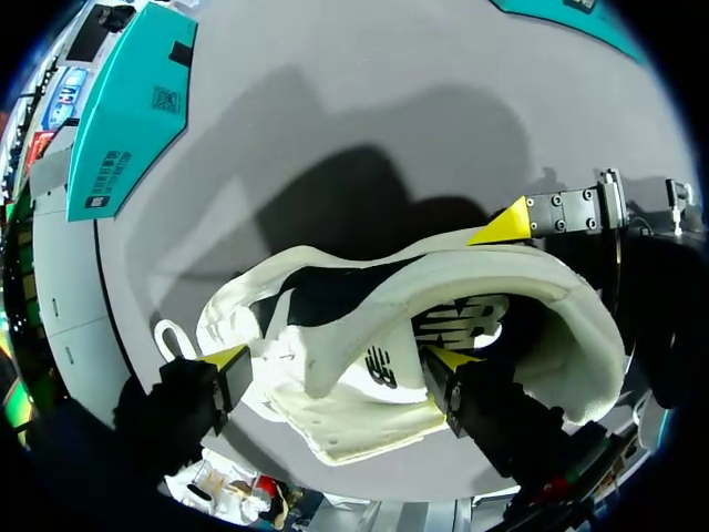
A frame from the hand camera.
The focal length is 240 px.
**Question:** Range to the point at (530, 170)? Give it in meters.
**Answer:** The camera is 0.122m from the point at (530, 170).

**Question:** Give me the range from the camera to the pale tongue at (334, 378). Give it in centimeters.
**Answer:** It's about 7.8cm away.

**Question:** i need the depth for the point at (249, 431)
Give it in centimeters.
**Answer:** Depth: 27.7cm.

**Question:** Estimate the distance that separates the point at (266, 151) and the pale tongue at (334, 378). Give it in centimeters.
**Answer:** Just about 19.0cm.

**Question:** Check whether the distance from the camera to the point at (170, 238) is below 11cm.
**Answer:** Nope.

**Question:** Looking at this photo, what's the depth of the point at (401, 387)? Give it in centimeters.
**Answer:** 8.7cm or so.

